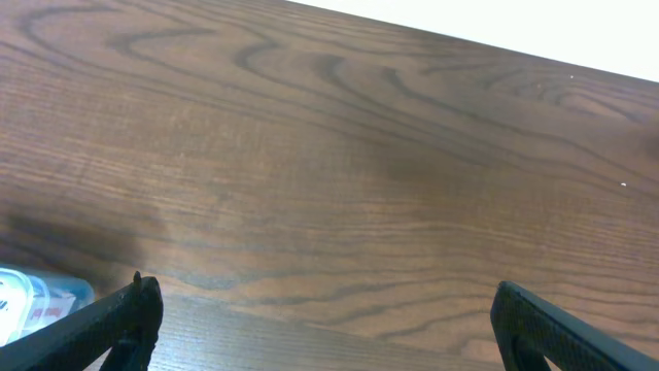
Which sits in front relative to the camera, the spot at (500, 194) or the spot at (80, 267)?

The spot at (80, 267).

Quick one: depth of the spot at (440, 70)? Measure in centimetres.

Around 39.4cm.

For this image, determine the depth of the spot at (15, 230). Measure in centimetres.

Around 30.8cm.

